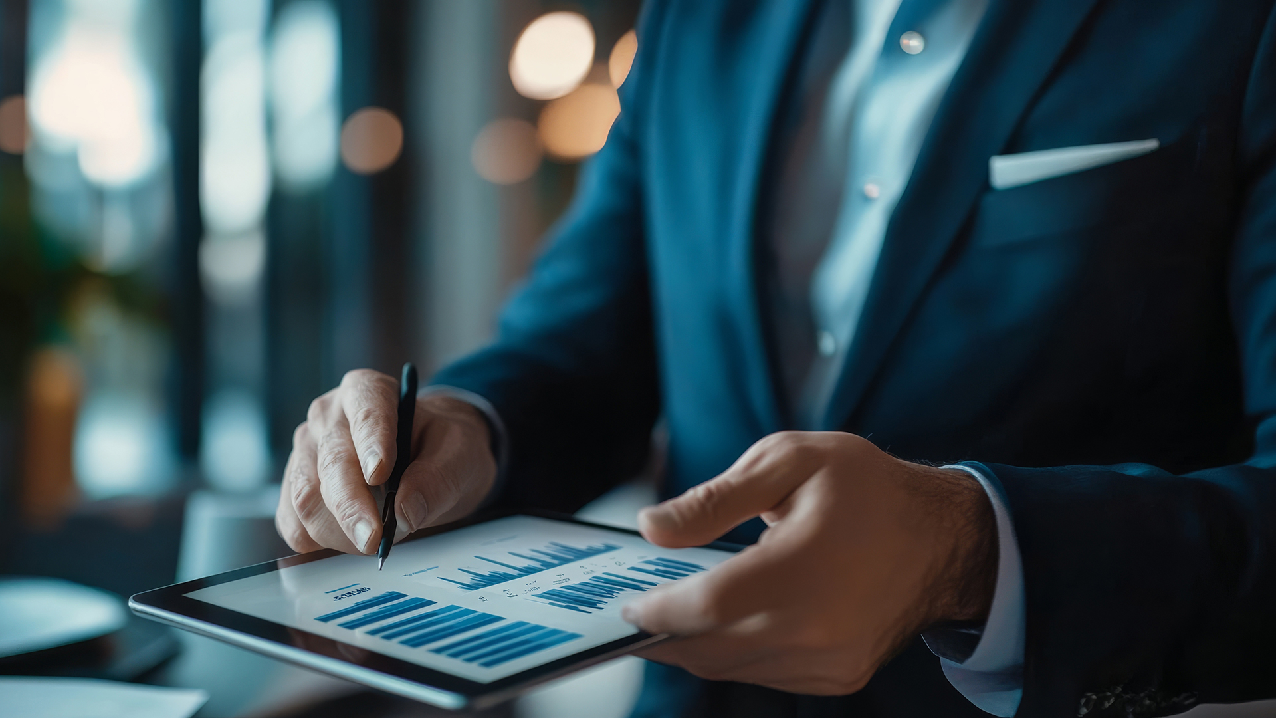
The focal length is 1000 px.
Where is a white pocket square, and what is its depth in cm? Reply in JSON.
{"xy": [1061, 161], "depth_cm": 51.6}
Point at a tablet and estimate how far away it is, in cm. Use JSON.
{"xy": [446, 605], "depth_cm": 38.5}
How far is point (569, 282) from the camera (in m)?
0.73
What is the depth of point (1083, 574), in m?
0.39
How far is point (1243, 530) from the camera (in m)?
0.41
